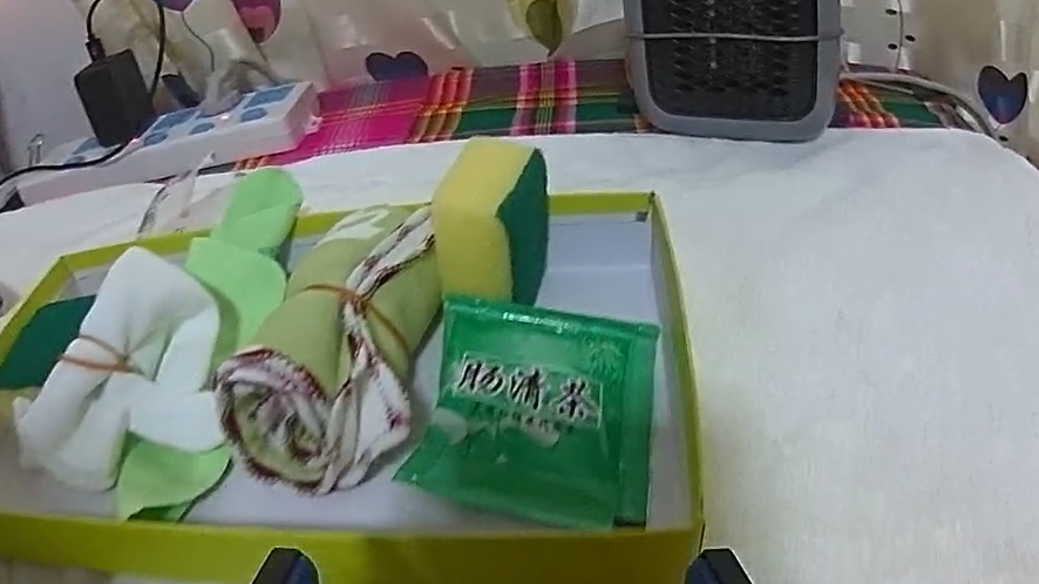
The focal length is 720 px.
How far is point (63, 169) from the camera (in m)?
0.47
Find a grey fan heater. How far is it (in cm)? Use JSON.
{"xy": [722, 22], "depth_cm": 33.0}
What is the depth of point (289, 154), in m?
0.46
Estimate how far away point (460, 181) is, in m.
0.23
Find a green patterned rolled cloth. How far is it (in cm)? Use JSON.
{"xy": [324, 368], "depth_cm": 19.9}
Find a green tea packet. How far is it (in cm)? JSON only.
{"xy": [535, 409], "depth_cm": 21.3}
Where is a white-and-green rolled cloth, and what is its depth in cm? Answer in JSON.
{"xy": [124, 374], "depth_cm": 23.0}
